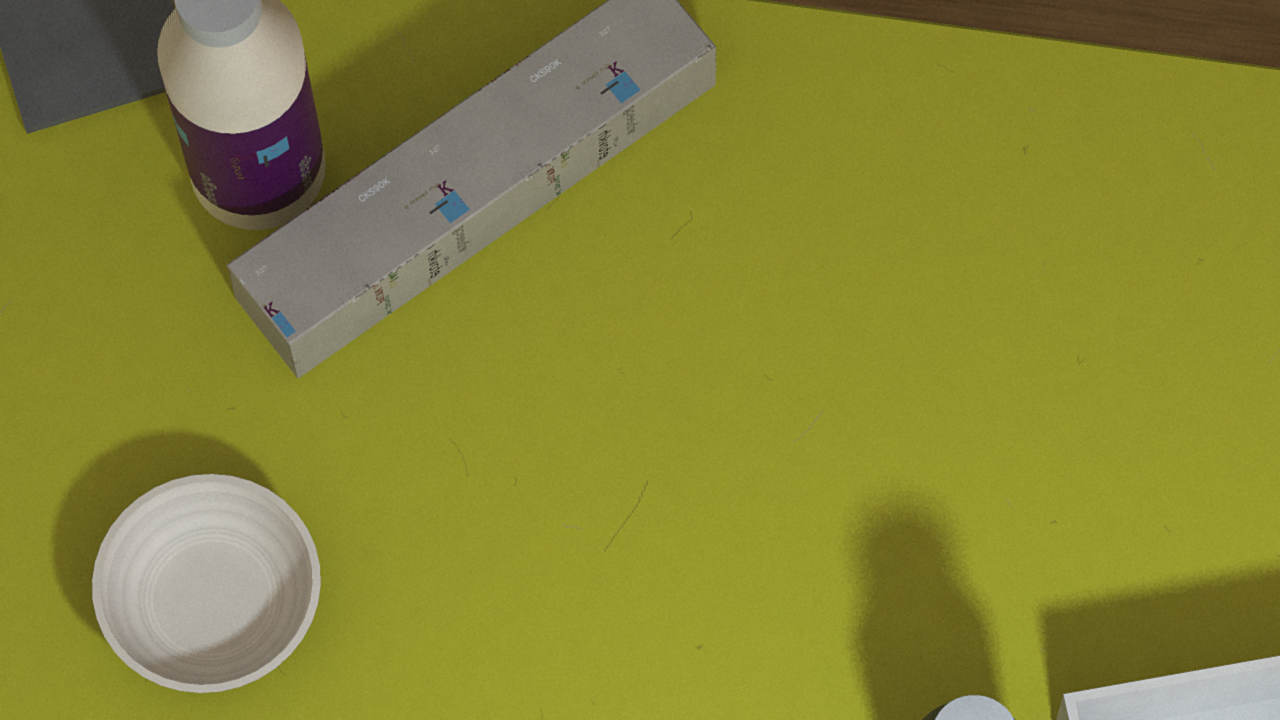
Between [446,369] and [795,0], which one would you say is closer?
[446,369]

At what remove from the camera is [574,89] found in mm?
1675

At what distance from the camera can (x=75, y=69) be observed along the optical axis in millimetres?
1716

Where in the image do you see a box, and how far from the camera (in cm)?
(471,176), 166.3 cm

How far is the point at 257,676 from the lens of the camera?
1612 mm

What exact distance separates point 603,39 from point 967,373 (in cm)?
18.8

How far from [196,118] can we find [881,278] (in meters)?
0.273

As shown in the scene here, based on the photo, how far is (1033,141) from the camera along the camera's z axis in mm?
1707

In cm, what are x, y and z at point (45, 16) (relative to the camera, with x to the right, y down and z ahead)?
(-23.2, -13.4, 172.4)

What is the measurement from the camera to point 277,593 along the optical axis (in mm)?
1642

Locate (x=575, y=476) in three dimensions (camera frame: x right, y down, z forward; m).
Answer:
(-0.024, 0.044, 1.662)

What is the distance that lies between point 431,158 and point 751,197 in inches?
5.00

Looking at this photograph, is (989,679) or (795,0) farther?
(795,0)

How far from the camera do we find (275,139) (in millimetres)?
1625

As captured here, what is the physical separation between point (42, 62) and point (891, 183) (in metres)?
0.333

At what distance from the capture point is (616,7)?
1.686 metres

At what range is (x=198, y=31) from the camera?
155.5cm
